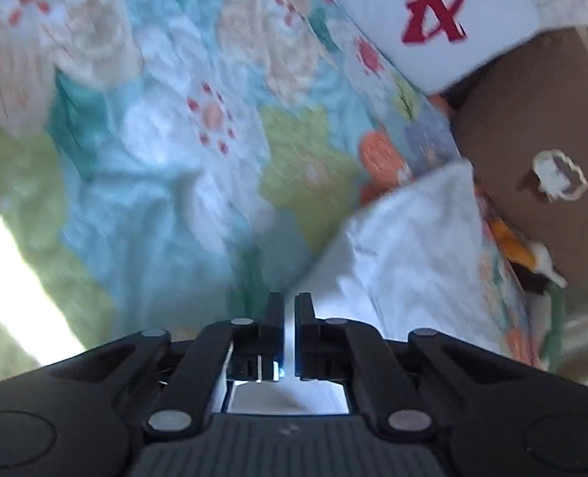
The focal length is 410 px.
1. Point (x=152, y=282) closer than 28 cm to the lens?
Yes
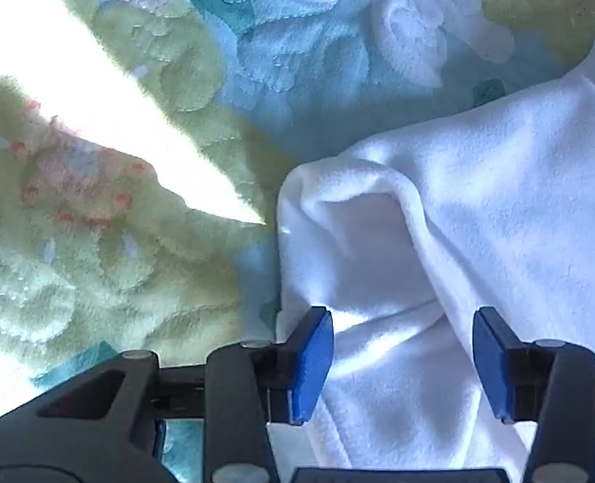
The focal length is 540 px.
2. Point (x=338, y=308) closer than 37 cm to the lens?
Yes
